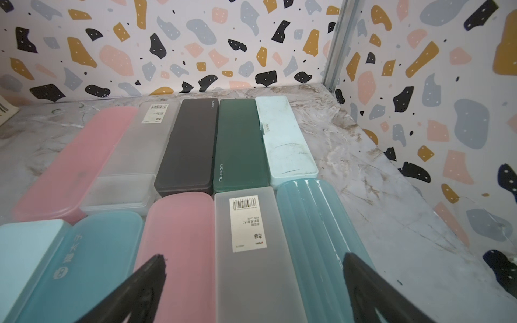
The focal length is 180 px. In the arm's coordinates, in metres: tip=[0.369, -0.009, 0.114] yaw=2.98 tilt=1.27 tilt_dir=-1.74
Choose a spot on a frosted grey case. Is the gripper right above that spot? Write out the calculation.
Frosted grey case: pixel (251, 252)
Spot straight below the gripper: (254, 301)
Offset right in the image ≈ -0.003 m
Offset up in the image ≈ 0.036 m
Image right, in the arm's axes = (cos(yaw), sin(yaw)) = (cos(2.98), sin(2.98)) = (-0.987, 0.161)
Image up, in the arm's axes = (-sin(yaw), cos(yaw)) = (-0.161, -0.987)
Move = offset right × image right + offset up × image up = -0.003 × (-0.987, 0.161) + 0.036 × (-0.161, -0.987) = (-0.003, -0.036) m
Target = tip + move = (0.369, -0.009) + (-0.003, -0.036) = (0.366, -0.045) m
Distance to move = √((-0.003)² + (-0.036)²) = 0.036 m
Lined up (within 0.02 m)? 0.036 ≥ 0.02, so no
